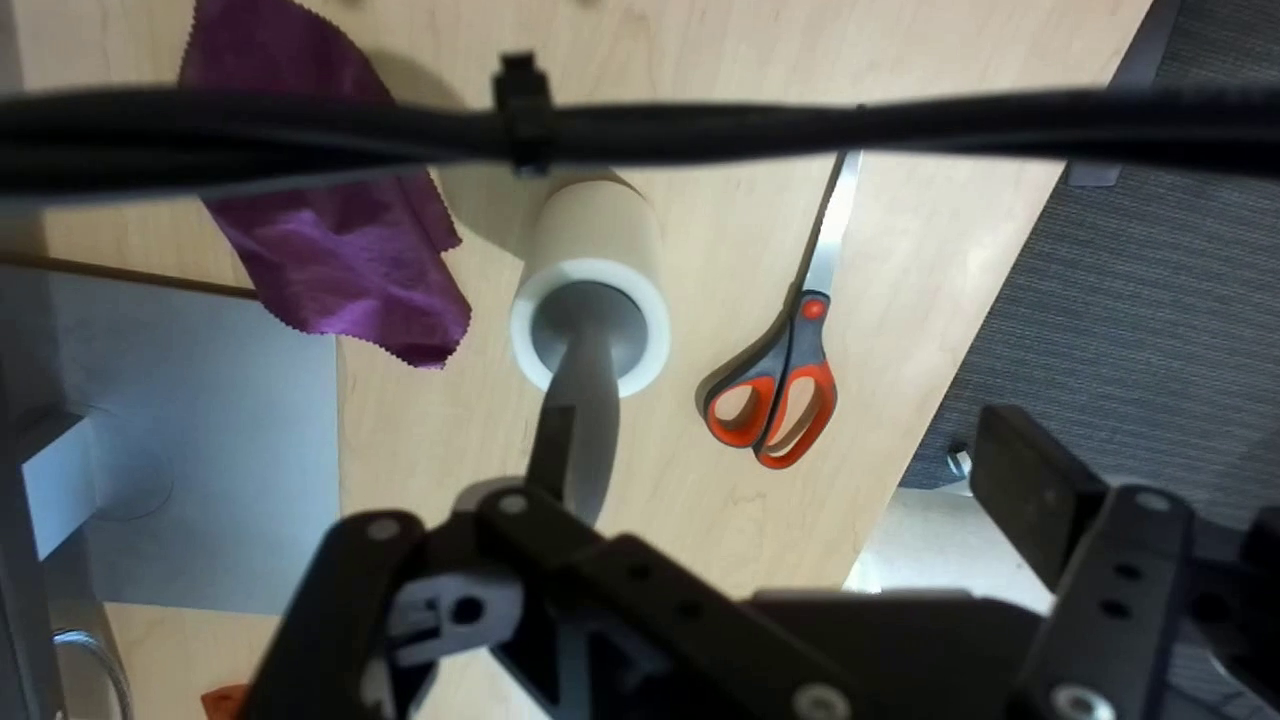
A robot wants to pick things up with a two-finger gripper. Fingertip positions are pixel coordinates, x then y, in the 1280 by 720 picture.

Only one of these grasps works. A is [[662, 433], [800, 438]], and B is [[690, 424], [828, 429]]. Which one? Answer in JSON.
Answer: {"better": "B", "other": "finger_hits_object"}

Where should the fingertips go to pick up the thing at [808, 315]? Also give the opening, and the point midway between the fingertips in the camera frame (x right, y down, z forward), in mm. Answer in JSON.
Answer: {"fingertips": [[733, 352], [839, 403]], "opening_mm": 75, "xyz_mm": [83, 10, 427]}

